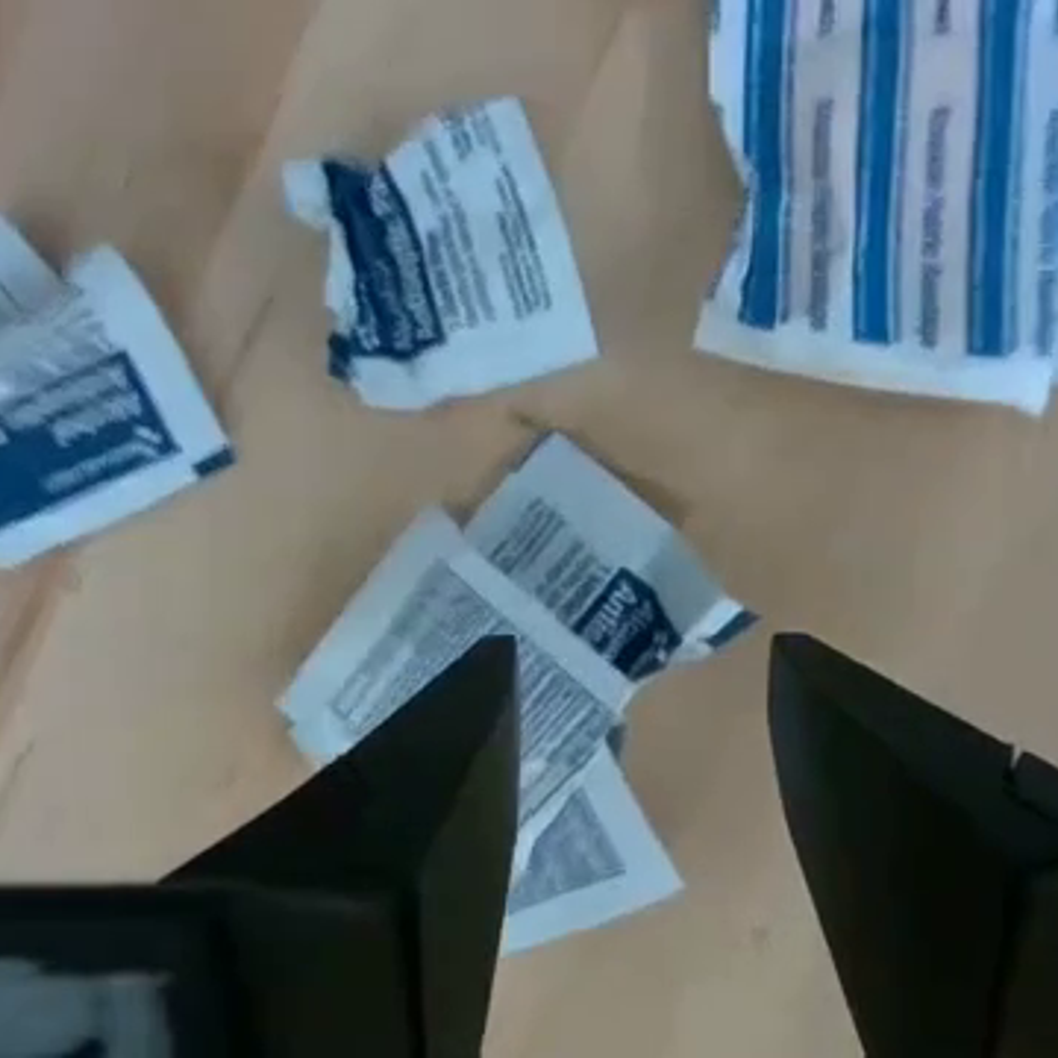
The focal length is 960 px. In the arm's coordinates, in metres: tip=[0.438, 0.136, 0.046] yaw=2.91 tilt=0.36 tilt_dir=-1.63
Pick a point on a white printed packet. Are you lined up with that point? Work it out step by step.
White printed packet: pixel (451, 277)
Where the gripper would land: (657, 637)
Gap right in the picture ≈ -0.033 m
Gap up in the picture ≈ 0.057 m
Picture right, in the arm's axes = (cos(yaw), sin(yaw)) = (cos(2.91), sin(2.91)) = (-0.973, 0.230)
Picture up, in the arm's axes = (-sin(yaw), cos(yaw)) = (-0.230, -0.973)
Move = gap right * picture right + gap up * picture up = -0.033 * (-0.973, 0.230) + 0.057 * (-0.230, -0.973) = (0.019, -0.063) m
Target = tip + move = (0.438, 0.136) + (0.019, -0.063) = (0.457, 0.073) m
Length of the move = sqrt(0.019^2 + (-0.063)^2) = 0.066 m
Lined up (within 0.02 m)? 0.066 >= 0.02, so no
